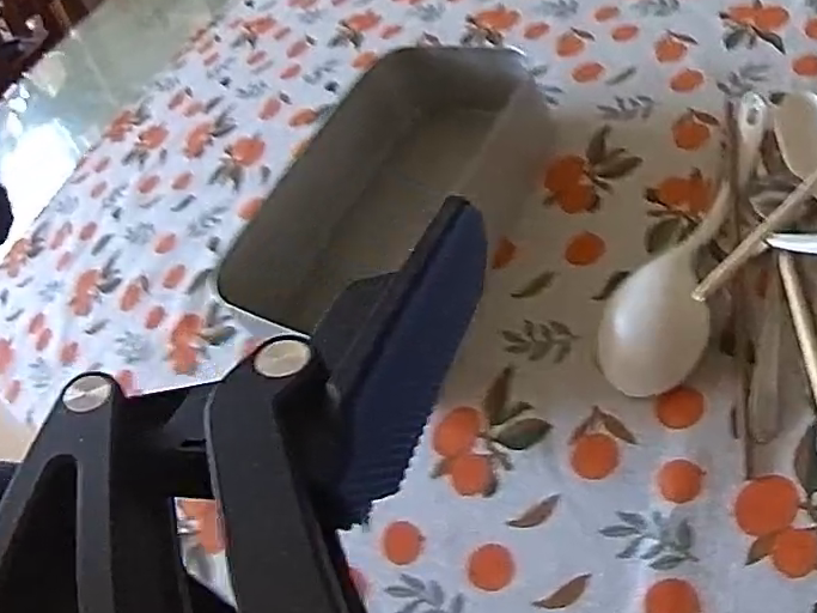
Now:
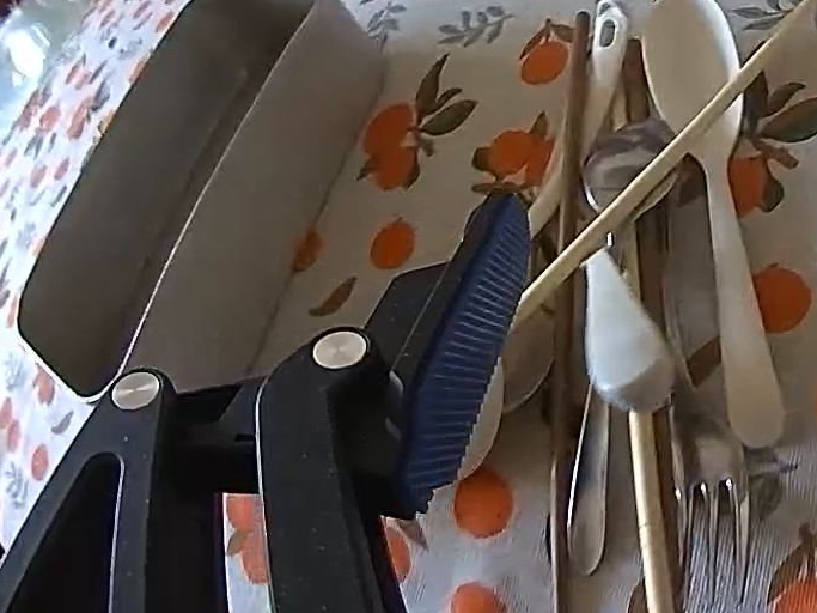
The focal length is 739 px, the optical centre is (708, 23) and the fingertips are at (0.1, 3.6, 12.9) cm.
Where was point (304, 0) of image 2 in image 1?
[493, 72]
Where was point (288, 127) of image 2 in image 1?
[504, 167]
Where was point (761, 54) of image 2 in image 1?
out of view
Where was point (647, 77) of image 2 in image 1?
[780, 148]
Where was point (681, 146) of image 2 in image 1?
[806, 191]
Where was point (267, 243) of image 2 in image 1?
[484, 246]
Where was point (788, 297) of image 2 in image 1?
out of view
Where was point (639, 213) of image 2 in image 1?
[786, 223]
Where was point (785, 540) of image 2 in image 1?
out of view
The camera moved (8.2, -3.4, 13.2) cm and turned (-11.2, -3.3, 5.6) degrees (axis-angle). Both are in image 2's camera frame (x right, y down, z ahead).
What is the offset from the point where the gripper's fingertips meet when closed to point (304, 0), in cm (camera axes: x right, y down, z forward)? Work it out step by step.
Match in image 1: (493, 72)
Lens distortion: too large to triangulate
Depth by eye ≈ 30.5 cm
Right of the camera ≈ -18.7 cm
Down from the camera ≈ -1.1 cm
Offset = (right, down, depth) - fingertips = (-18.7, -1.1, 30.5) - (0.1, 3.6, 12.9) = (-18.8, -4.7, 17.6) cm
Between the fingers? no
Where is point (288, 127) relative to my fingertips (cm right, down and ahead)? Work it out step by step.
Match in image 1: (504, 167)
Lens distortion: too large to triangulate
Depth by eye ≈ 25.0 cm
Right of the camera ≈ -16.2 cm
Down from the camera ≈ 4.0 cm
Offset = (right, down, depth) - fingertips = (-16.2, 4.0, 25.0) - (0.1, 3.6, 12.9) = (-16.3, 0.4, 12.1) cm
Between the fingers? no
